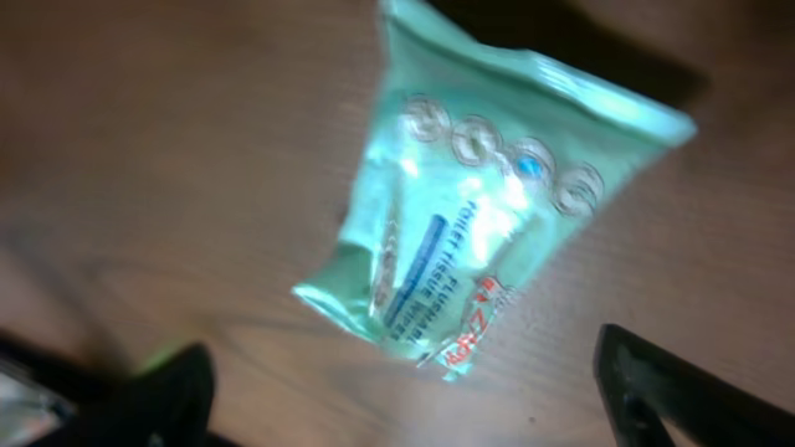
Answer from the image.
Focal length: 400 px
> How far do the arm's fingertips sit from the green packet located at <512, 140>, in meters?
0.060
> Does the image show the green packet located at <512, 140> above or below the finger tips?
above
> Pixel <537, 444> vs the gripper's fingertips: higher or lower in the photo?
lower
